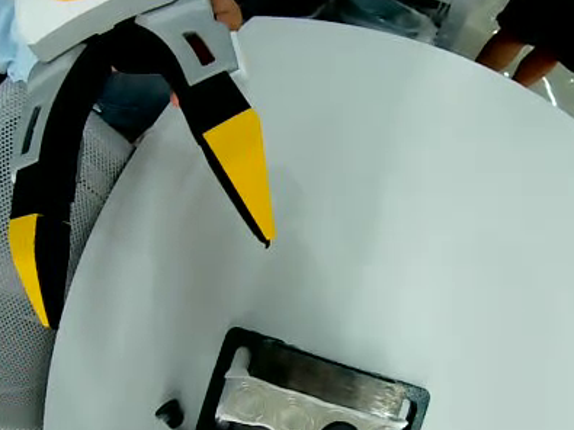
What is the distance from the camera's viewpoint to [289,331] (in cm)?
18.4

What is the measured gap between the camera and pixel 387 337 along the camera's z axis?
0.579 ft

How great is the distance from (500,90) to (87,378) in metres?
0.503

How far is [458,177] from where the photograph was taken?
0.228m

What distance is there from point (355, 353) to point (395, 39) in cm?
36.1

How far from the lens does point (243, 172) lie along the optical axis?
4.37 inches

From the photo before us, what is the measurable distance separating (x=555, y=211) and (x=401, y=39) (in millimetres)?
271

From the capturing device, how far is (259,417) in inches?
4.77

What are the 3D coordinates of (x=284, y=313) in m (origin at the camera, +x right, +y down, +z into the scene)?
(-0.003, 0.062, 0.189)

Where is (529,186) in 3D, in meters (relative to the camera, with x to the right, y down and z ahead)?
(0.222, -0.041, 0.223)

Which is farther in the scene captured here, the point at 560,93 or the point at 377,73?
the point at 560,93

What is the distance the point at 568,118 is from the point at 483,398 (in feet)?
1.271

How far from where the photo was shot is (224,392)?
0.134 metres

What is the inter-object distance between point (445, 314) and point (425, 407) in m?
0.066

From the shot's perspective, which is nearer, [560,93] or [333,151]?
[333,151]

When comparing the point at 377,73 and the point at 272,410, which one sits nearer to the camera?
the point at 272,410

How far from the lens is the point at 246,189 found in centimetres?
11.3

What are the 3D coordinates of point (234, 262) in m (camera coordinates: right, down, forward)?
(-0.036, 0.031, 0.208)

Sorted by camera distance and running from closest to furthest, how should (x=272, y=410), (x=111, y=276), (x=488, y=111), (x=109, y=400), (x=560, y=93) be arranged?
(x=272, y=410)
(x=109, y=400)
(x=111, y=276)
(x=488, y=111)
(x=560, y=93)

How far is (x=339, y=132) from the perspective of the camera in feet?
0.832

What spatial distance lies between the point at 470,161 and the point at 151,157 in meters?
0.281

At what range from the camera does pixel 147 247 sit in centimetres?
21.9

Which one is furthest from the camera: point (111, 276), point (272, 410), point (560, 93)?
point (560, 93)
